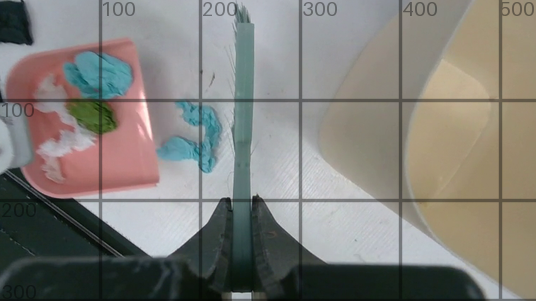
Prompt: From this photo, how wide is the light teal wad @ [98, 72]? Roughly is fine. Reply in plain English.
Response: Probably around 2 inches.

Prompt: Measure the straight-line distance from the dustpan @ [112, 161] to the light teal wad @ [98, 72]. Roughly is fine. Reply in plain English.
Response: Around 4 inches, point to point.

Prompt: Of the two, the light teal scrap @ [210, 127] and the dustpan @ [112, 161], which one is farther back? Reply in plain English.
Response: It's the light teal scrap.

